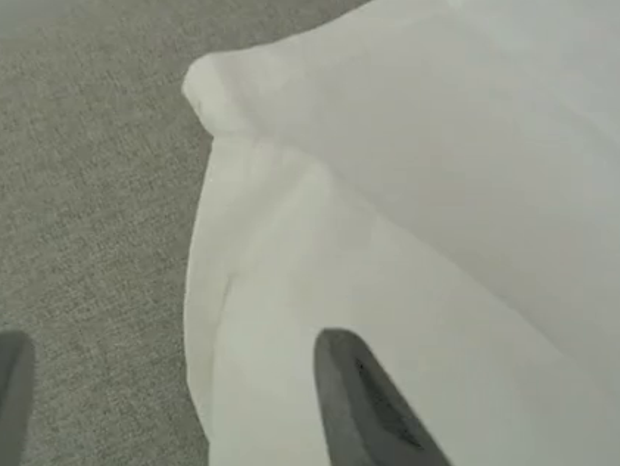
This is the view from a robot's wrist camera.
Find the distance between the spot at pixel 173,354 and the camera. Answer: 18.3 centimetres
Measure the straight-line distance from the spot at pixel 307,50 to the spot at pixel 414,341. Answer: 9.4 centimetres
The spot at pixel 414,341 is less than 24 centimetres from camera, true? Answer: yep
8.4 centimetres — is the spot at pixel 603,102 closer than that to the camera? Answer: nope
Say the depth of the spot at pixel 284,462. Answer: 16.9 centimetres
